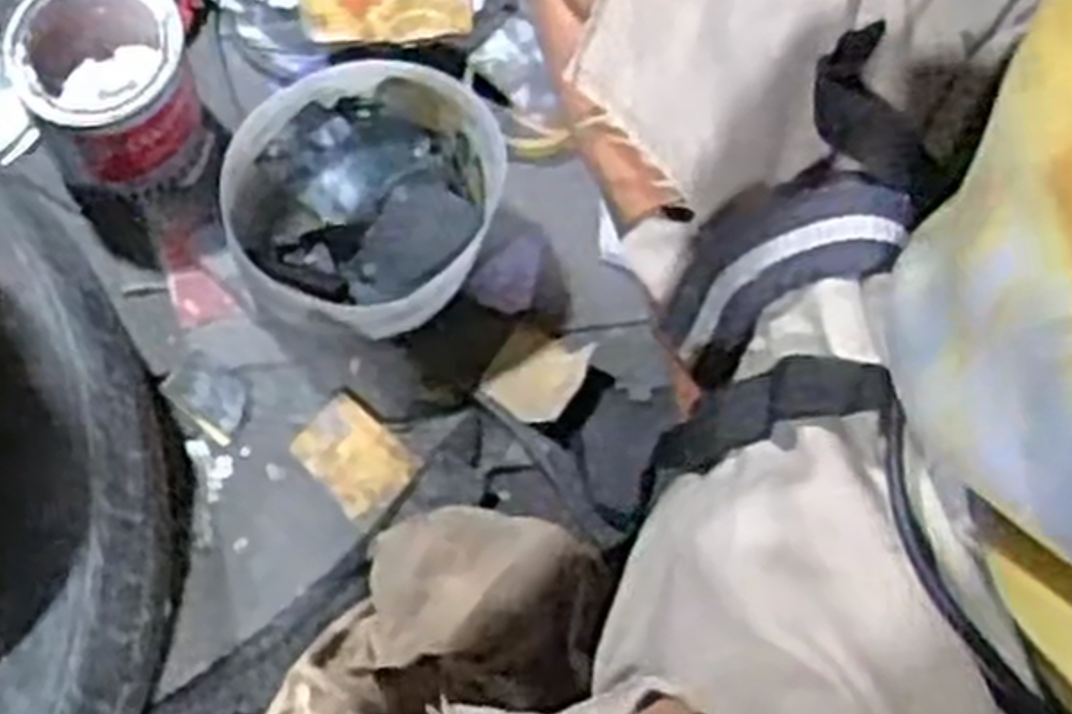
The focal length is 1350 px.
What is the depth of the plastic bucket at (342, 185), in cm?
84.3
